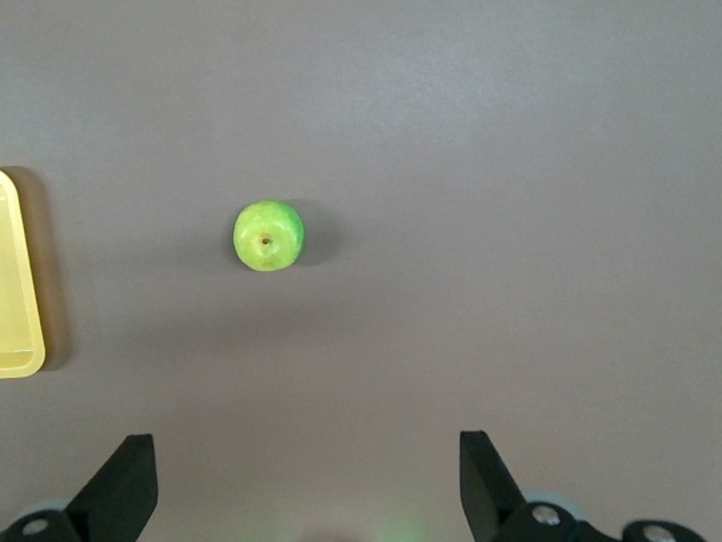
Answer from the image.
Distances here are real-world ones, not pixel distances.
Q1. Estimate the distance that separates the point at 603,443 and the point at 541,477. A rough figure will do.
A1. 9 cm

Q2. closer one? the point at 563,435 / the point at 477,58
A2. the point at 477,58

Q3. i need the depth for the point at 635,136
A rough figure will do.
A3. 61 cm

